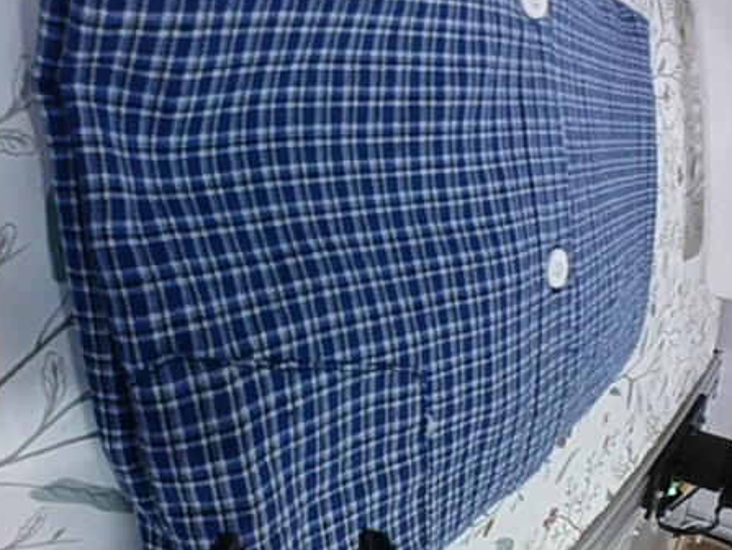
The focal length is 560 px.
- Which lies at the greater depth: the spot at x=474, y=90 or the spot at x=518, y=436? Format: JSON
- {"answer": "spot at x=518, y=436"}
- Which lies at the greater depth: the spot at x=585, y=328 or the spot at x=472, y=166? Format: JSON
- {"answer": "spot at x=585, y=328"}
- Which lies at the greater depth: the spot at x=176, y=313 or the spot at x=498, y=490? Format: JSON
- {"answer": "spot at x=498, y=490"}
